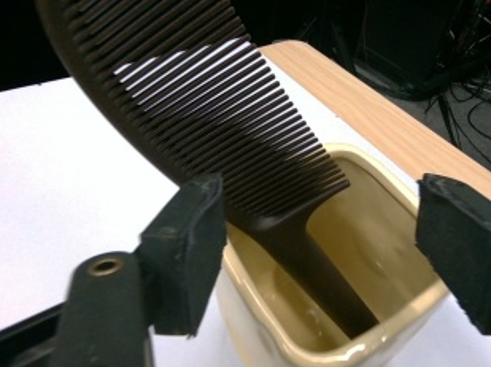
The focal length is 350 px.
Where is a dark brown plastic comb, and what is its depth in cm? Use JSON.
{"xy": [164, 62], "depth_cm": 10.5}
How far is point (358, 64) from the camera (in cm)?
161.5
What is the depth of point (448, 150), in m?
0.364
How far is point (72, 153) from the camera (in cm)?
30.0
